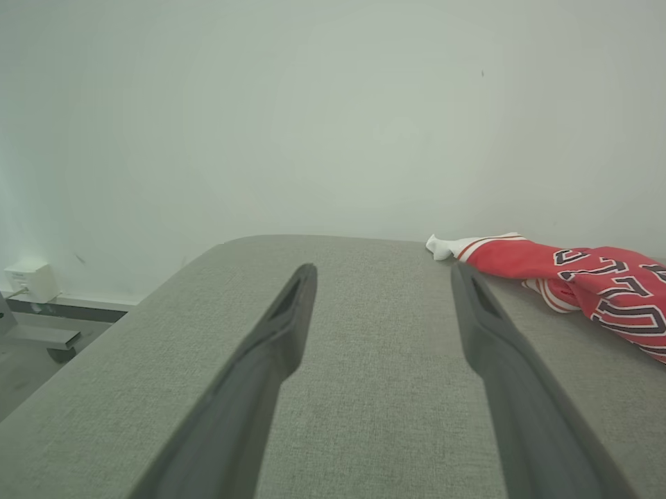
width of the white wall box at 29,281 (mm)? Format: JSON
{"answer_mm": 93}
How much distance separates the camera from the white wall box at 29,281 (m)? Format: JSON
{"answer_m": 0.734}
